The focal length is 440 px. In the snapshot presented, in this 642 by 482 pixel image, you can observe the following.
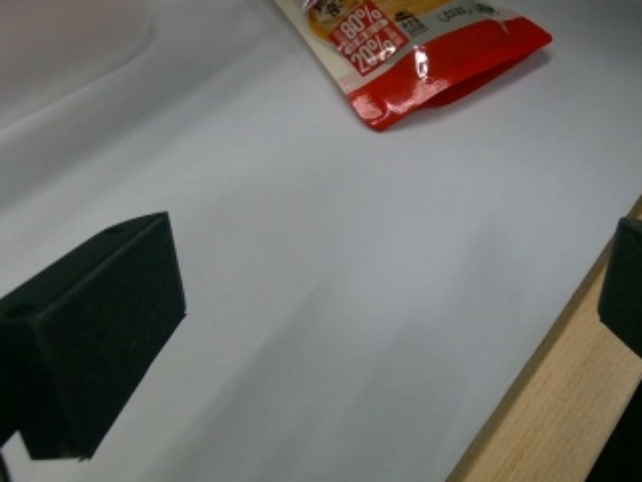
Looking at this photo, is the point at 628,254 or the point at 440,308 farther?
the point at 440,308

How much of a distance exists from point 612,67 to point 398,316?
15.5 centimetres

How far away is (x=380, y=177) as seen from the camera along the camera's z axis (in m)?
0.16

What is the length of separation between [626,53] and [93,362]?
9.26 inches

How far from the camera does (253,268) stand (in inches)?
5.72

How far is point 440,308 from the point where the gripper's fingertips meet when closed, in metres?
0.04

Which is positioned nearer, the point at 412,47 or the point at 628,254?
the point at 628,254

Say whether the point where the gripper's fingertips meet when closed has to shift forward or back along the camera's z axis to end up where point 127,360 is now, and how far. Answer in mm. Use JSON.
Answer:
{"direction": "back", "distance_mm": 32}

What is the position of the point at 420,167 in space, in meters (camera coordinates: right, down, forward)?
(0.038, -0.028, 0.162)

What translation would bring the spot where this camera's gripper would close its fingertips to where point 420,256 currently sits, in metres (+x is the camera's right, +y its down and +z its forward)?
(0.013, 0.003, 0.033)

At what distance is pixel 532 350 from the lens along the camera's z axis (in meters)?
0.12

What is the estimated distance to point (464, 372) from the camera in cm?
12.4

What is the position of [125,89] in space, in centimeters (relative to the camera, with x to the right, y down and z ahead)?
(-8.2, -6.4, 19.2)

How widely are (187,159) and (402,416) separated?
0.12 m

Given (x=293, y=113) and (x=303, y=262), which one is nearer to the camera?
(x=303, y=262)

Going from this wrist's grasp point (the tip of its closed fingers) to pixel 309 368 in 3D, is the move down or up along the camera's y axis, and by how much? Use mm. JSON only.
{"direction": "down", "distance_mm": 35}

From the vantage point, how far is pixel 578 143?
0.16m

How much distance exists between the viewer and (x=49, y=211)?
0.16 metres

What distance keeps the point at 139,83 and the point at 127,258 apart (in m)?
0.14

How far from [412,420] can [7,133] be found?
186 millimetres

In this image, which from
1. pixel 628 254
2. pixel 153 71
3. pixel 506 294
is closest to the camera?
pixel 628 254

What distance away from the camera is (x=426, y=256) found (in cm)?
14.3

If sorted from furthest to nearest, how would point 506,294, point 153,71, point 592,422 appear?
point 153,71, point 506,294, point 592,422

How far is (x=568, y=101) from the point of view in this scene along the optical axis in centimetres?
17.4

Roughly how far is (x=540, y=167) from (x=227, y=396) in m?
0.14

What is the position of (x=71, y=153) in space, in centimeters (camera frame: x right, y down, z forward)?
(-9.5, -3.3, 17.5)

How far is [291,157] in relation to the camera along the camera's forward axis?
0.17 m
